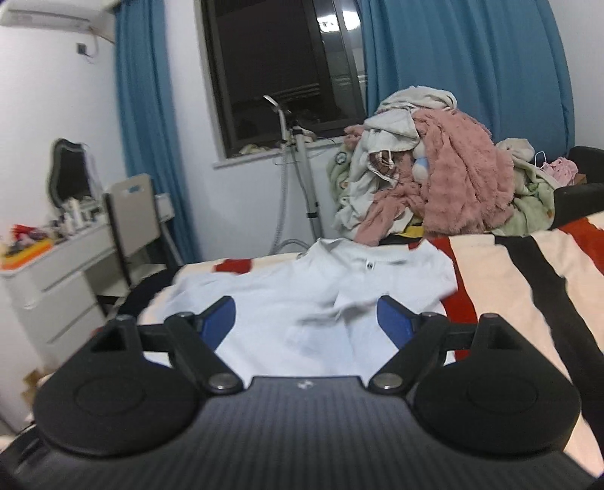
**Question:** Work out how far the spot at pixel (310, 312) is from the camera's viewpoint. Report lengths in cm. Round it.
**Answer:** 42 centimetres

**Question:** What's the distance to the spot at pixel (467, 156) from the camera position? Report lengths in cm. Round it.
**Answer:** 91 centimetres

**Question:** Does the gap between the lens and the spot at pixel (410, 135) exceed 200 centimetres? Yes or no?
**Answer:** no

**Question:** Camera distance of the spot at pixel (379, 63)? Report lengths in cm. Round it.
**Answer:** 129 centimetres

